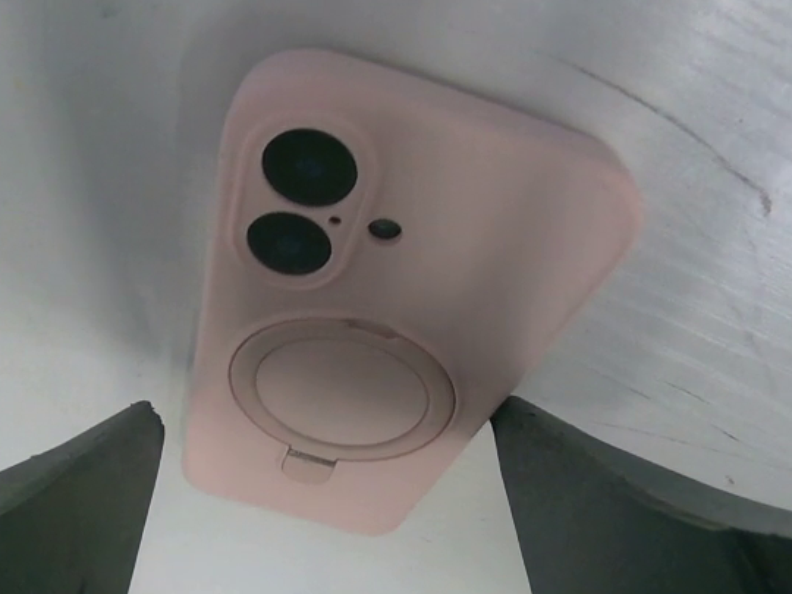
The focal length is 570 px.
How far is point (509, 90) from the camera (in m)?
0.095
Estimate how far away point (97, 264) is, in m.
0.141
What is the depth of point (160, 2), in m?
0.094
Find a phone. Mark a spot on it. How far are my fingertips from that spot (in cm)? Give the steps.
Where the fingertips would meet: at (326, 407), depth ≈ 14.9 cm
Phone: at (404, 288), depth ≈ 11.5 cm
Forward = object depth - fingertip depth = 11.5 - 14.9 = -3.4 cm
Right of the fingertips ≈ 1.6 cm
Down from the fingertips ≈ -2.8 cm
Distance = sqrt(forward^2 + right^2 + down^2) = sqrt((-3.4)^2 + 1.6^2 + (-2.8)^2) = 4.7 cm
